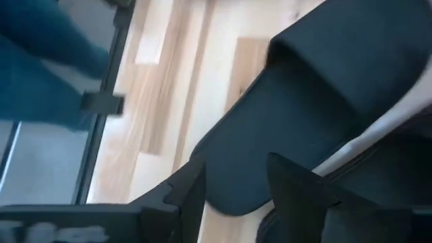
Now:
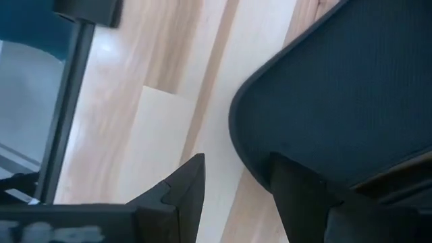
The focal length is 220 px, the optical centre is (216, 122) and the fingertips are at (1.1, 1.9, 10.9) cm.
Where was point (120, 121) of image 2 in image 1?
[124, 177]
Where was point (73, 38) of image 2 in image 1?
[91, 126]
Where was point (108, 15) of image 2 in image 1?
[115, 108]
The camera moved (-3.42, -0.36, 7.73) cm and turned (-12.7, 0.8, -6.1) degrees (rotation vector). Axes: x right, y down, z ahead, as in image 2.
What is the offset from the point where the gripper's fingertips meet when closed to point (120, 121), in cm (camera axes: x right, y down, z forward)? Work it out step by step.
Match in image 1: (124, 177)
Lens distortion: small
Corrected for the turn = (124, 177) rotated by (12.7, -0.8, 6.1) degrees = (120, 117)
Parallax in y = 117 − 121 = -4 px, too small to triangulate
Estimated depth ≈ 15.8 cm
Right of the camera = (x − centre x) × depth / focal length = (120 − 216) × 15.8 / 220 = -6.9 cm
Down from the camera = (y − centre y) × depth / focal length = (121 − 122) × 15.8 / 220 = -0.1 cm
From the fingertips = (right, down, depth) − fingertips = (-6.9, -0.1, 15.8) − (1.1, 1.9, 10.9) = (-8.0, -2.0, 4.9) cm
Would the fingertips close on that exact spot? no
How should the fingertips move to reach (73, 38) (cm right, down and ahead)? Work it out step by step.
Match in image 1: (91, 126)
Lens distortion: small
Corrected for the turn = (91, 126) rotated by (12.7, -0.8, 6.1) degrees = (86, 62)
Parallax in y = 62 − 38 = 24 px
Pixels from centre = 62 − 122 = -60 px
Depth = (focal length × move down − pixels from centre × move ahead) / parallax = (220 × (-0.36) − (-60) × 7.73) / 24 = (-79.2 − (-463.8)) / 24 = 384.6 / 24 = 16.0 cm
Right of the camera ≈ -10.6 cm
Down from the camera ≈ -6.2 cm
From the fingertips = (right, down, depth) − fingertips = (-10.6, -6.2, 16.0) − (1.1, 1.9, 10.9) = (-11.7, -8.1, 5.1) cm
Would the fingertips close on that exact spot? no
